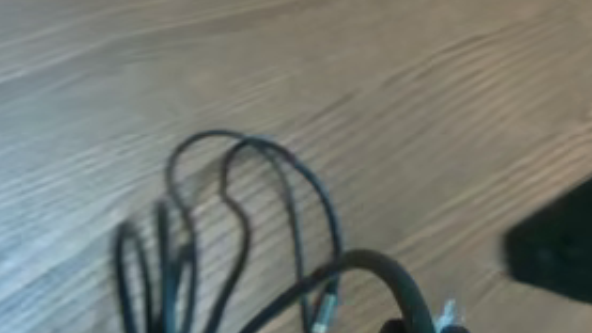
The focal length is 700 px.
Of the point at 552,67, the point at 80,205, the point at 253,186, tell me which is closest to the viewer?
the point at 80,205

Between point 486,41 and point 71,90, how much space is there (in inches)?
14.81

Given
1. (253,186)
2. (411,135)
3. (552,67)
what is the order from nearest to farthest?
(253,186) < (411,135) < (552,67)

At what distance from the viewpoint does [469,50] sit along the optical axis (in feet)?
2.108

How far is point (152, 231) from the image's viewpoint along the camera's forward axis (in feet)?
1.562

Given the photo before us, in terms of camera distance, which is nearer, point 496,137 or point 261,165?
point 261,165

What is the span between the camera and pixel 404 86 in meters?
0.596

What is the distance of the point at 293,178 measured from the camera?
1.727 ft

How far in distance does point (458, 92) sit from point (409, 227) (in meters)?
0.144

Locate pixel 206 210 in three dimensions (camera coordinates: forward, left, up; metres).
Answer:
(0.494, 0.058, -0.029)

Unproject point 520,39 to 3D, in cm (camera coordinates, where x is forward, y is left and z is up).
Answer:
(67.5, -22.8, 12.9)

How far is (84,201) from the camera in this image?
1.531 ft

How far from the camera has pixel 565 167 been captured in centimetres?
64.0

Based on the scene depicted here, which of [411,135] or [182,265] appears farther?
[411,135]

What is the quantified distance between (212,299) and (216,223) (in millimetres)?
51

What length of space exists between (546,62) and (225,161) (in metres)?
0.363

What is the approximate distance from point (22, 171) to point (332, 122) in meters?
0.217

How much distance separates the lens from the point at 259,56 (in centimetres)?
54.9

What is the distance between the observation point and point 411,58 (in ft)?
2.002

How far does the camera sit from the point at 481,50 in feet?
2.130

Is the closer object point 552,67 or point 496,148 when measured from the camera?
point 496,148

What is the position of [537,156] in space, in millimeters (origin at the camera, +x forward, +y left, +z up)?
(631, -228, 8)

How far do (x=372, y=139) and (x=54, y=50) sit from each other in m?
0.238
